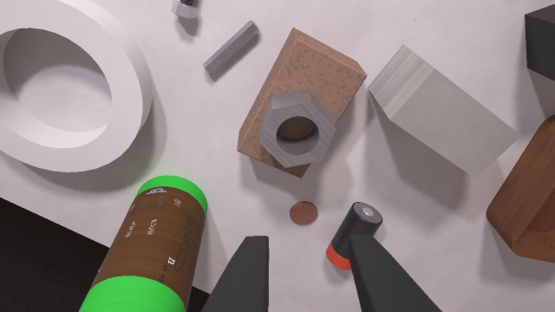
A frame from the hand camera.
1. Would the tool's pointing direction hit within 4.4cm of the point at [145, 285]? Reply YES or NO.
NO
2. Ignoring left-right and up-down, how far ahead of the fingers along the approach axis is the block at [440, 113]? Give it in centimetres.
9.9cm
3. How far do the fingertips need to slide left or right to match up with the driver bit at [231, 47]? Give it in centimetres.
3.7cm to the left
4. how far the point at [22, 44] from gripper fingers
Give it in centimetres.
22.7cm
